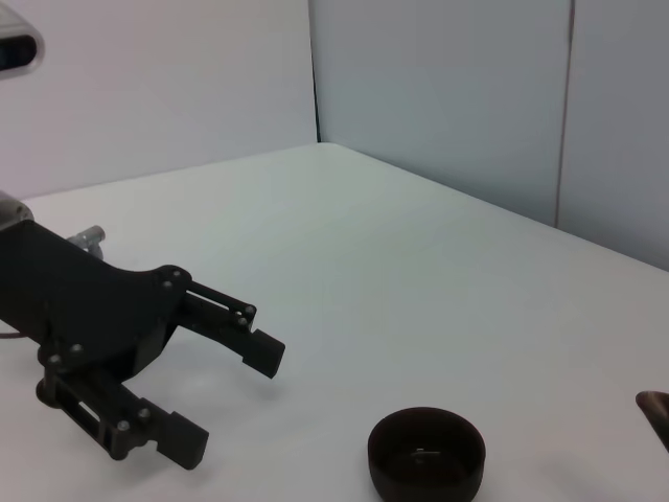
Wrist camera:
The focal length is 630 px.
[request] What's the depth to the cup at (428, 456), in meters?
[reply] 0.31 m
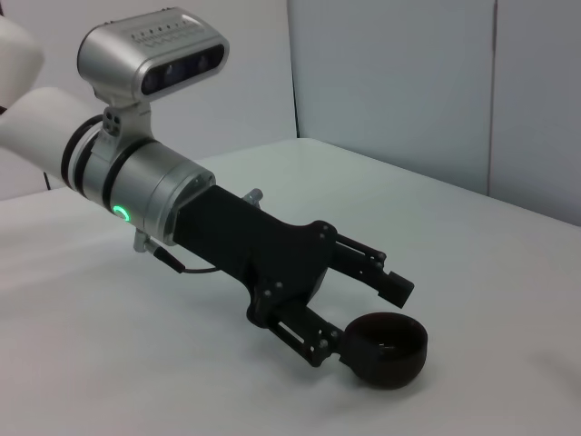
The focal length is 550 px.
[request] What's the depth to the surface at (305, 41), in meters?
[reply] 0.86 m
